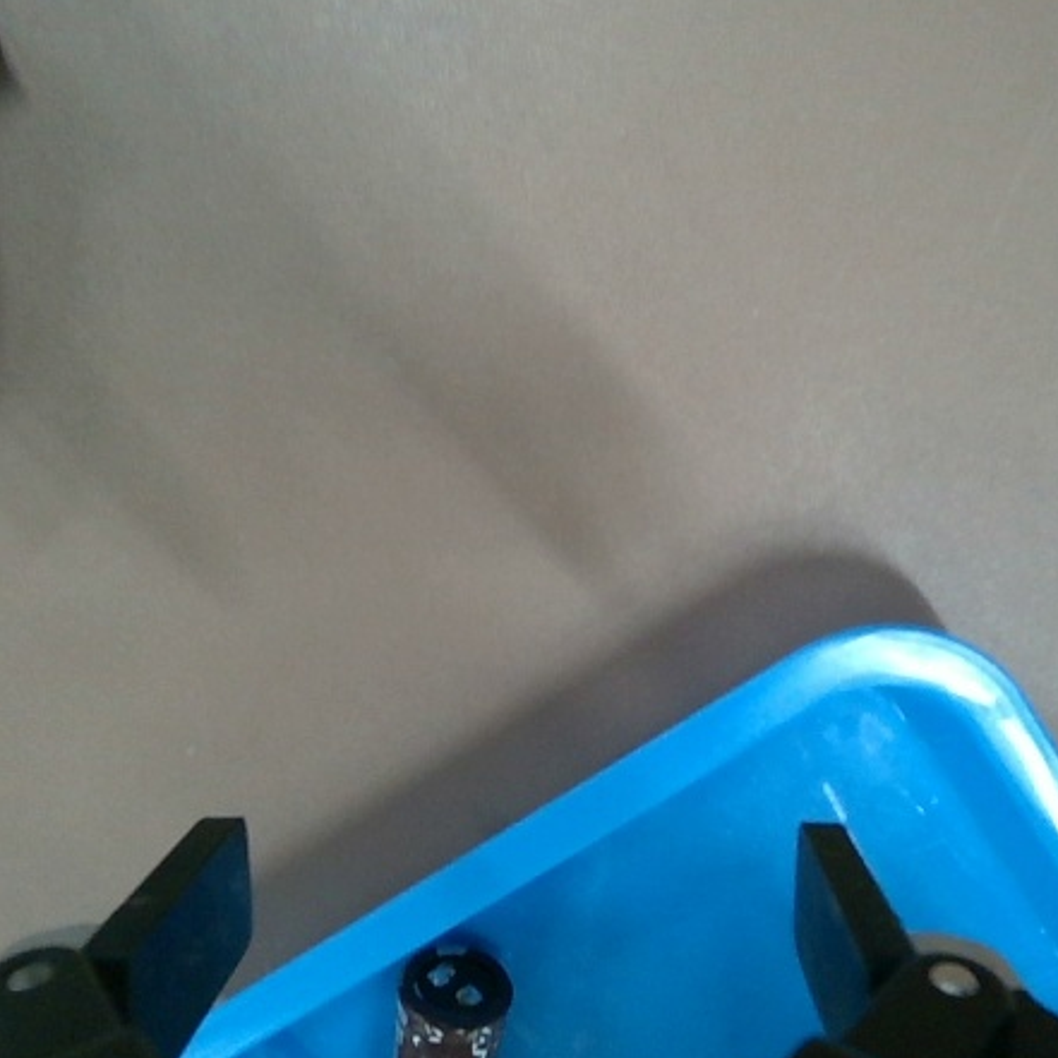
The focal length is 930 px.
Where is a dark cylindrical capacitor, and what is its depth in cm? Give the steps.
Position in the image: (454, 996)
Opposite edges: (400, 1014), (502, 1022)
Apparent span = sqrt((502 - 400)^2 + (1022 - 1014)^2) = 102 px
Real span: about 2.5 cm
Distance = focal length * real span / apparent span = 930 * 2.5 / 102 = 22.8 cm
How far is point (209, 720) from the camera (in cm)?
24.0
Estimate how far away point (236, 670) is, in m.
0.236
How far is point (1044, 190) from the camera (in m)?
0.206
